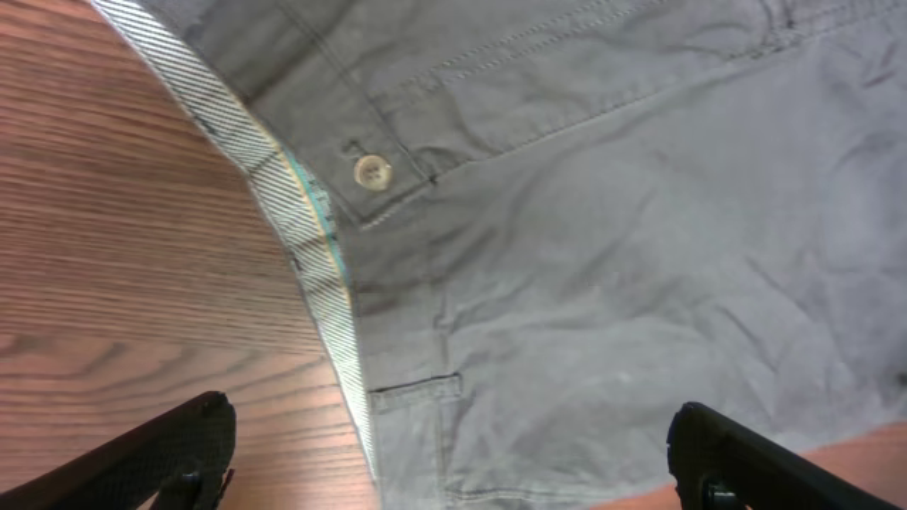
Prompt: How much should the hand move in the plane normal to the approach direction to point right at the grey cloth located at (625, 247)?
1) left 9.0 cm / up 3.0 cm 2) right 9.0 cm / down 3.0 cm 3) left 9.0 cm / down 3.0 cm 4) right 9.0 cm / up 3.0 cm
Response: 2

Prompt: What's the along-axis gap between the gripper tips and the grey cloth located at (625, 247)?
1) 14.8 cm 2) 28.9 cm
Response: 1

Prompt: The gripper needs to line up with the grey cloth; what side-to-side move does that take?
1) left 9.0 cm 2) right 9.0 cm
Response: 2

